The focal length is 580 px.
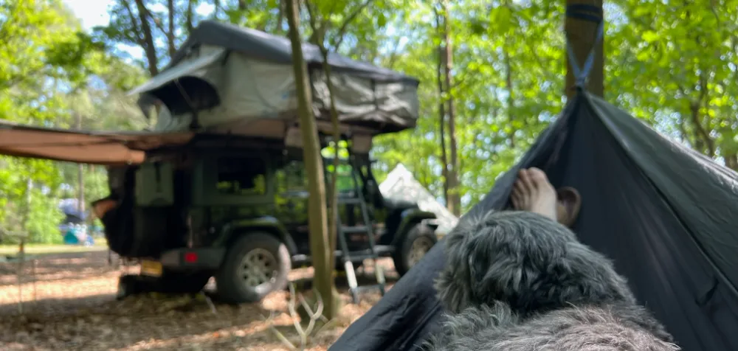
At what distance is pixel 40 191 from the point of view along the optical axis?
31.1m

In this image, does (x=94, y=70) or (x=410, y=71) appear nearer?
(x=94, y=70)

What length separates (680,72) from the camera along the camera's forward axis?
6828mm

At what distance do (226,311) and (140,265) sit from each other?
1.40m

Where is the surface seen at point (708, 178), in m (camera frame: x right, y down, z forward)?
(1.24, 0.01, 2.12)

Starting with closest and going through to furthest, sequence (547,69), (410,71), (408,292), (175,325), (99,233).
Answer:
(408,292) < (175,325) < (547,69) < (410,71) < (99,233)

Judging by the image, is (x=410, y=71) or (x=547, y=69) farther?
(x=410, y=71)

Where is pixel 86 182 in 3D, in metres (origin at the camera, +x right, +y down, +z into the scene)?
(-25.37, 0.63, 51.91)

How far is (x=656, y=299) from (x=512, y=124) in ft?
25.2

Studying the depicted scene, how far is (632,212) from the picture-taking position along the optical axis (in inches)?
92.8

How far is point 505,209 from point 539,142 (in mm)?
518

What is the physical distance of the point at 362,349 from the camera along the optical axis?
6.10 feet

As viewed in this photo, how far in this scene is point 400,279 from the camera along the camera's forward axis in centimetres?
219

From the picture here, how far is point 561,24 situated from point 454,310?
5.84 meters

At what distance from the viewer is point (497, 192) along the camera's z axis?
2.32 m

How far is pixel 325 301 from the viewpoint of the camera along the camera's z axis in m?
4.98

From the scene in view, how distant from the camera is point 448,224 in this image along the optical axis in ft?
47.9

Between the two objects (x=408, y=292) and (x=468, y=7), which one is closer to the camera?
(x=408, y=292)

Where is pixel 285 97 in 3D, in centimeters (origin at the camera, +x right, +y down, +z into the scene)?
(-95, -89, 657)

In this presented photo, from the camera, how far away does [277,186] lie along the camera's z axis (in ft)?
25.0

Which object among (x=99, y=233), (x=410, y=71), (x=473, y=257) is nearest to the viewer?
(x=473, y=257)

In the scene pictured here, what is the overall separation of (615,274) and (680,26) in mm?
5115

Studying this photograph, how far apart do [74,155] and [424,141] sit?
70.5ft
